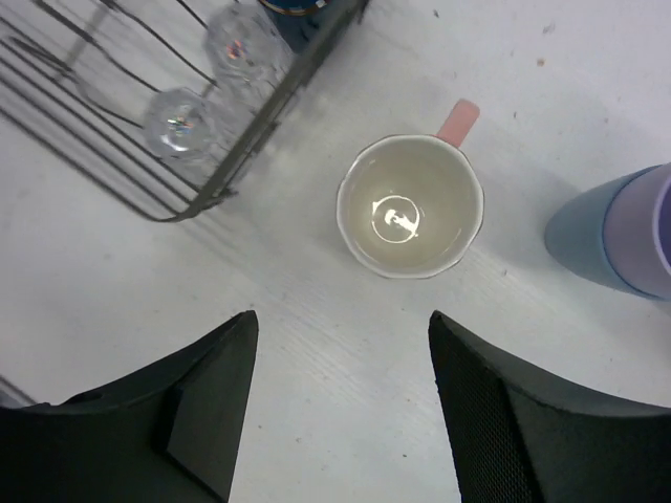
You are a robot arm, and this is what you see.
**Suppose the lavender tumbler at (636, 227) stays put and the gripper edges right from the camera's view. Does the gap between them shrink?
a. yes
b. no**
a

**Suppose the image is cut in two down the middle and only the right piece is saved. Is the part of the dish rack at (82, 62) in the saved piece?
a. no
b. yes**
a

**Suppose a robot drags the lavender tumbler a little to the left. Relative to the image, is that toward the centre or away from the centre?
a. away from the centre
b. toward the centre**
b

